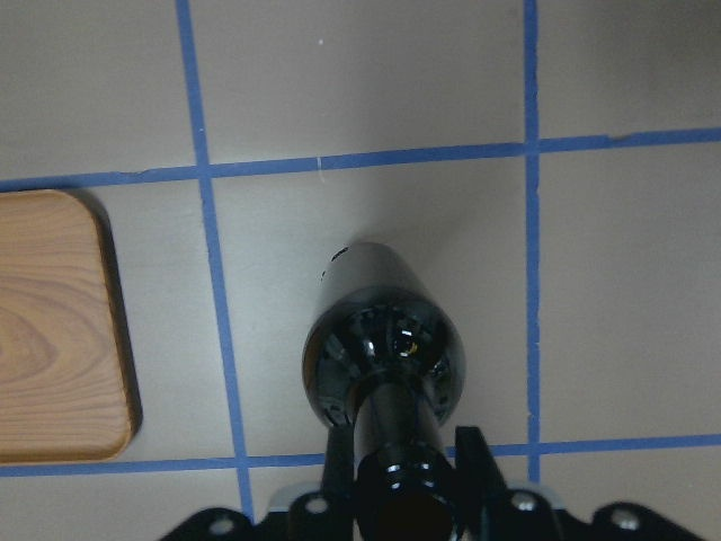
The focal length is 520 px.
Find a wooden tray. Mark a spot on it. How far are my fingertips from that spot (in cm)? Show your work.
Where the fingertips would meet: at (404, 459), depth ≈ 16.0 cm
Wooden tray: at (69, 391), depth ≈ 42.7 cm
Ahead = object depth - fingertip depth = 42.7 - 16.0 = 26.7 cm
Right of the fingertips ≈ -25.5 cm
Down from the fingertips ≈ 4.2 cm
Distance = √(ahead² + right² + down²) = √(26.7² + (-25.5)² + 4.2²) = 37.2 cm
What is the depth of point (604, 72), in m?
0.36
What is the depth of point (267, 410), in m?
0.43
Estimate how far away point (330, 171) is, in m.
0.39
